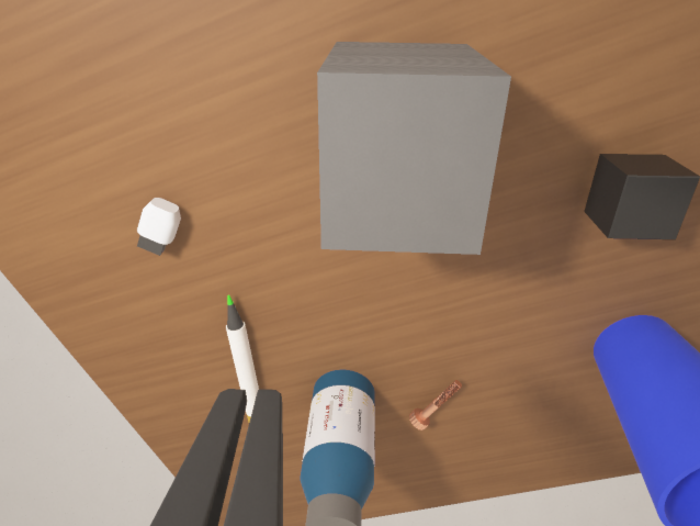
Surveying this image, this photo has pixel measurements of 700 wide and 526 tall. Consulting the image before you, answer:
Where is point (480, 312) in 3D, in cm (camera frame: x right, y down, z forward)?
(8.1, 3.1, 30.0)

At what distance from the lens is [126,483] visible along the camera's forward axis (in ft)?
6.063

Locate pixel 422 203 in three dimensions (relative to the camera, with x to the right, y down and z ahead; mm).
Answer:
(26, -21, 172)

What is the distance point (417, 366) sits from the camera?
325 millimetres

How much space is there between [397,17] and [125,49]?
0.131m

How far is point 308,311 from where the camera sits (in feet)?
1.003

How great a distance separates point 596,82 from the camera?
0.749 ft

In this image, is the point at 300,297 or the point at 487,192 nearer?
the point at 487,192

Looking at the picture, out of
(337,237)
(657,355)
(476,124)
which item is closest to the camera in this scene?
(476,124)

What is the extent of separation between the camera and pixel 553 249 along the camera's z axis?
0.902ft

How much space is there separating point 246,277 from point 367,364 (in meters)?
0.101

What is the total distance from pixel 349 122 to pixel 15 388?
1888mm

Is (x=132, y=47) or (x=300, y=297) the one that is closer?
(x=132, y=47)

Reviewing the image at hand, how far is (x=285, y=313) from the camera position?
30.8 centimetres

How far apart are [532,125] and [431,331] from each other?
13.8cm

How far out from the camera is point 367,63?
0.169 meters

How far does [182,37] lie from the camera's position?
0.745 feet
